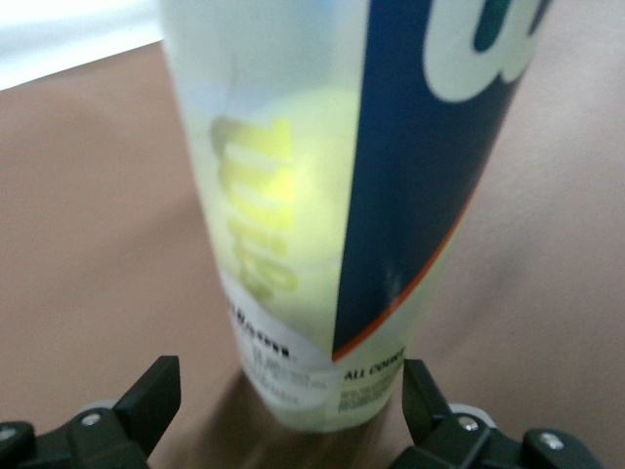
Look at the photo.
- how far is the can located at (322, 215) away from the gripper tips
Roughly is fine.
- 0.10 m
- Estimate the distance between the fingertips and the ball located at (303, 137). Roughly is fine.
- 0.12 m
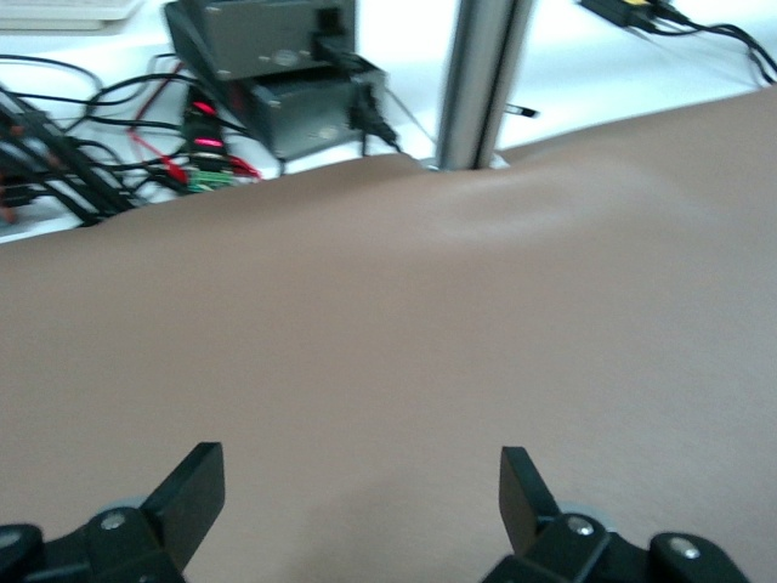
- how far is the metal post located at (483, 78) away from the gripper tips
Roughly is fine.
- 0.29 m
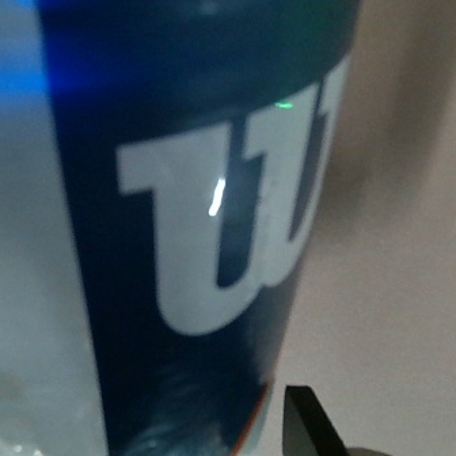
- how far is the tube located at (130, 155) away from the gripper tips
Roughly is fine.
- 0.10 m
